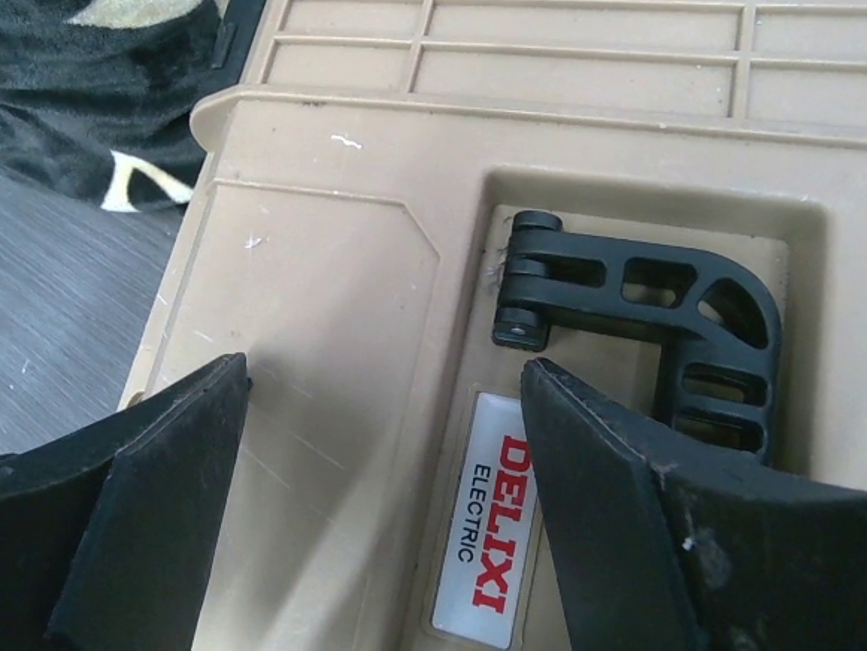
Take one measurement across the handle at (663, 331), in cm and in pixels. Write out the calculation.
Physical span ≈ 6.6 cm
Opposite edges: (503, 275), (777, 371)
Span in pixels = √((777 - 503)² + (371 - 275)²) = 290 px
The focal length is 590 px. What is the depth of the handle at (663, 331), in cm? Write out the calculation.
Depth = focal length · physical span / span in pixels = 590 · 6.6 / 290 = 13.4 cm
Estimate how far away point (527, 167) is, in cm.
15.8
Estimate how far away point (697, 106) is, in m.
0.152
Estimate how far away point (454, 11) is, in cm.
18.2
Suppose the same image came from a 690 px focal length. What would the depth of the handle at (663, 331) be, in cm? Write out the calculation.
Depth = focal length · physical span / span in pixels = 690 · 6.6 / 290 = 15.7 cm
